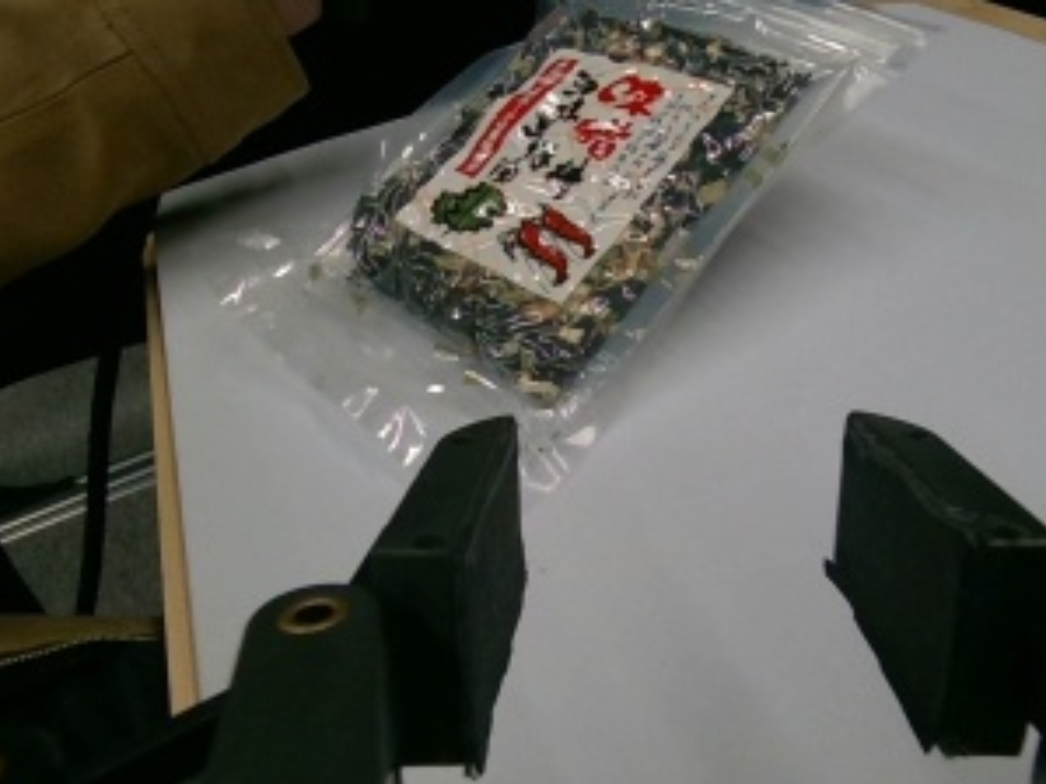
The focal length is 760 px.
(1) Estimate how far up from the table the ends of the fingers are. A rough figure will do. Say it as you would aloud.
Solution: Four inches
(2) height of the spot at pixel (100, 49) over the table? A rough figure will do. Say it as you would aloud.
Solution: Four inches
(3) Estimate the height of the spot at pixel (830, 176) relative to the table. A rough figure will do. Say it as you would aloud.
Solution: Zero inches
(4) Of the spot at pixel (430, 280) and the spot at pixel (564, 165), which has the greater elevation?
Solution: The spot at pixel (564, 165)
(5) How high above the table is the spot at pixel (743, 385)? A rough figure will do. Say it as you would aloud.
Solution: Zero inches
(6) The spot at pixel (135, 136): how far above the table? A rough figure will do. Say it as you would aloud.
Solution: Two inches
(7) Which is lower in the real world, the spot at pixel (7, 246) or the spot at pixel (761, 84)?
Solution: The spot at pixel (7, 246)
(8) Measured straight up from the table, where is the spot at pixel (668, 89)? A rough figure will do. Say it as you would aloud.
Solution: Two inches
